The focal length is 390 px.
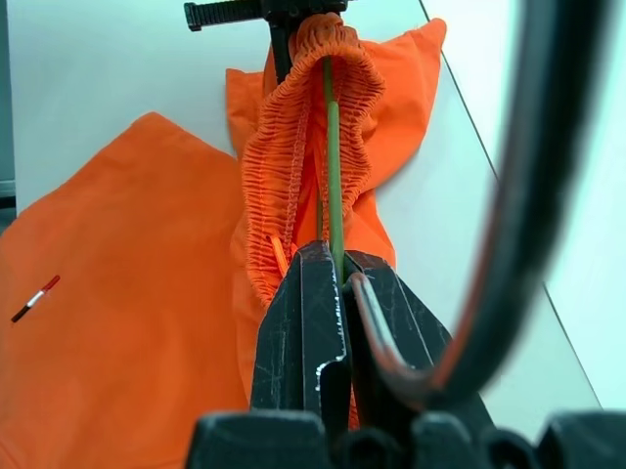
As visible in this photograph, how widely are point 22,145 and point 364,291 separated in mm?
323

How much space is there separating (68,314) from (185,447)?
11.4 centimetres

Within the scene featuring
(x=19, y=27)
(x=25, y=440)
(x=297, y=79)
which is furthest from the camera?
(x=19, y=27)

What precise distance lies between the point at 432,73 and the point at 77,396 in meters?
0.39

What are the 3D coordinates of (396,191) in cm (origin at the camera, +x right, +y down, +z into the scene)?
(7.8, -3.7, 34.2)

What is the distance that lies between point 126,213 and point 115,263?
0.04 meters

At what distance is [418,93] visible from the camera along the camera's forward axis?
346 millimetres

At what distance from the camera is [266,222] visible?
14.3 centimetres

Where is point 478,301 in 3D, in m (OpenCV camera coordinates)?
(0.029, 0.012, 0.066)

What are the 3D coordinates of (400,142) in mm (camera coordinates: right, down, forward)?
(81, -81, 341)

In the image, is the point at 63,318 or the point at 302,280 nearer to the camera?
the point at 302,280

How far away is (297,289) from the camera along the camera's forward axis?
0.07m

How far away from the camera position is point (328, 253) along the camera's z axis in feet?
0.27

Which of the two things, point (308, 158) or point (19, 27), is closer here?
point (308, 158)

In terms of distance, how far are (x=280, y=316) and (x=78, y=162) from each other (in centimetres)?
29.6

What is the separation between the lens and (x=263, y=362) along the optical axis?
6.1 cm

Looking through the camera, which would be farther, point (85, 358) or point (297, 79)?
point (85, 358)

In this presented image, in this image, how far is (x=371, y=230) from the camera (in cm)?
30.8

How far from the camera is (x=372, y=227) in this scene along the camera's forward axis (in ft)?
1.02

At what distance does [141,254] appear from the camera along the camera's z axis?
27.3 centimetres

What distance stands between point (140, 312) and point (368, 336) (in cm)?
22.8

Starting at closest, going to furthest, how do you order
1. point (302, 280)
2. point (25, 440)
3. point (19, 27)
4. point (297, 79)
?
point (302, 280) < point (297, 79) < point (25, 440) < point (19, 27)

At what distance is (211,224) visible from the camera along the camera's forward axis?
292 mm
